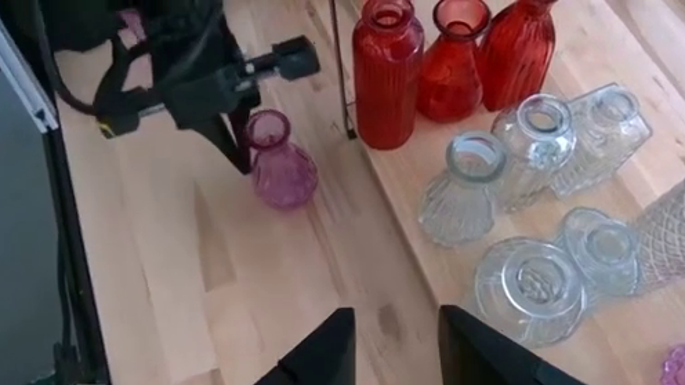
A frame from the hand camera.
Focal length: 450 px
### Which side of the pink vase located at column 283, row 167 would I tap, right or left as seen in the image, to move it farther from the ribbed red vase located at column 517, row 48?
right

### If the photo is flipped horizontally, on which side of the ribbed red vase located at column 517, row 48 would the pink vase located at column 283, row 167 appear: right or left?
right

